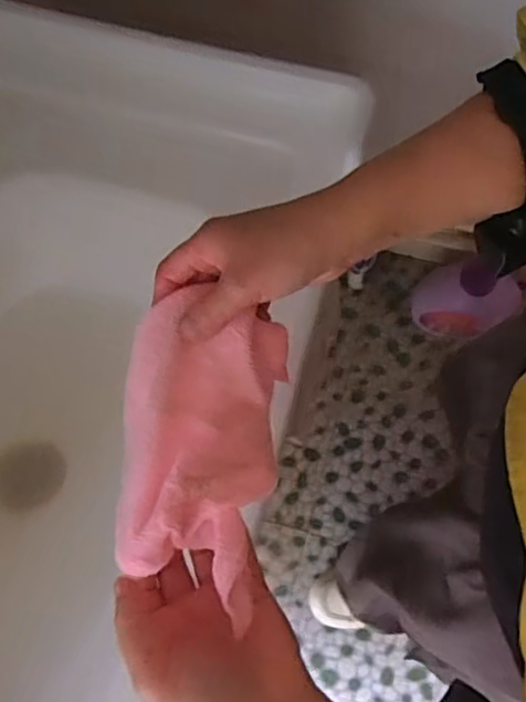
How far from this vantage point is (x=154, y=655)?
1.031ft

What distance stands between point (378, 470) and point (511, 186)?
1.022 meters

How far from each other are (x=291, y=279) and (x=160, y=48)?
1.163 ft

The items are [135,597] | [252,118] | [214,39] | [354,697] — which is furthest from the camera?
[354,697]

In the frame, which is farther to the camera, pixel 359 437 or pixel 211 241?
pixel 359 437

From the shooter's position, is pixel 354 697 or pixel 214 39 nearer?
pixel 214 39

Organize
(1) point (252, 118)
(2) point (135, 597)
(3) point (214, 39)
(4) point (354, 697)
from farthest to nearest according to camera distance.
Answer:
(4) point (354, 697)
(3) point (214, 39)
(1) point (252, 118)
(2) point (135, 597)

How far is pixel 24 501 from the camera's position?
682 mm

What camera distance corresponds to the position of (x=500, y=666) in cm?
38.8

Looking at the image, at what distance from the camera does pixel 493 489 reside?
0.381 metres

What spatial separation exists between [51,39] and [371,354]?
890 millimetres

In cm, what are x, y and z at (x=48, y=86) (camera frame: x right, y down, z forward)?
(-19.8, -24.9, 60.7)

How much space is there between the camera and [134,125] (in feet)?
2.002

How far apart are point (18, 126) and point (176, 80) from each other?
149 millimetres

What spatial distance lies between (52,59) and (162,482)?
444 millimetres

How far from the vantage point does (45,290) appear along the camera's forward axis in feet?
2.252

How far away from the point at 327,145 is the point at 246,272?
0.284 metres

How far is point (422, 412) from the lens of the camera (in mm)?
1301

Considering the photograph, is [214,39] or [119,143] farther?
[214,39]

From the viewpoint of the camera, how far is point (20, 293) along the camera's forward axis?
0.678 meters

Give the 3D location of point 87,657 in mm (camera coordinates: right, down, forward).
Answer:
(-160, 286, 666)

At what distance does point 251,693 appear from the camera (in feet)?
1.037

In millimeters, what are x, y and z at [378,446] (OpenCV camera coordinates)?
(239, 189, 1296)
